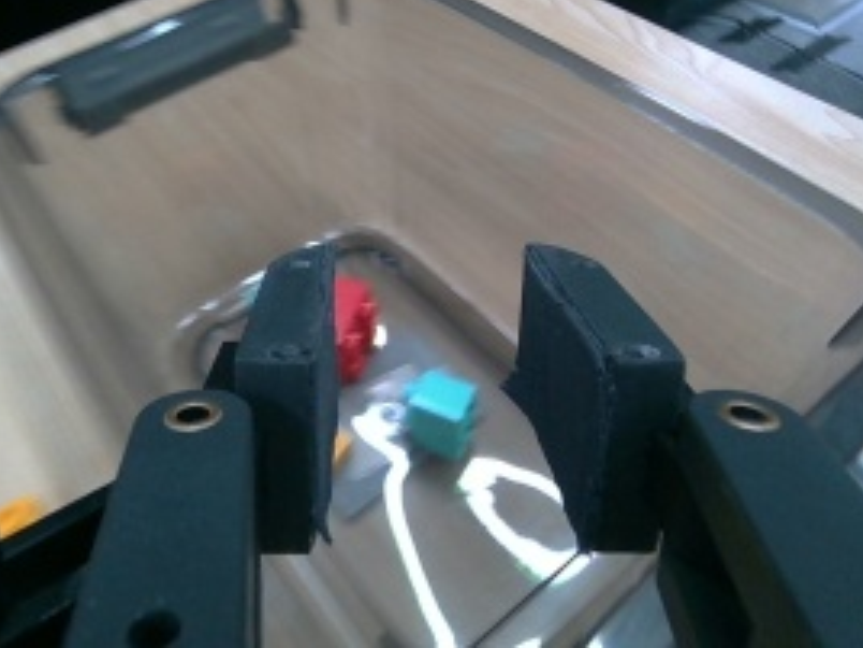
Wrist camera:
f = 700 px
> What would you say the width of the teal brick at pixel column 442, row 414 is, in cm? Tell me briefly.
2.3 centimeters
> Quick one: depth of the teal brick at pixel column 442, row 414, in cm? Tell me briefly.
23.8 centimeters, roughly.
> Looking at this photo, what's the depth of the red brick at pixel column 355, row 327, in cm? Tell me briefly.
Around 27.6 centimeters.
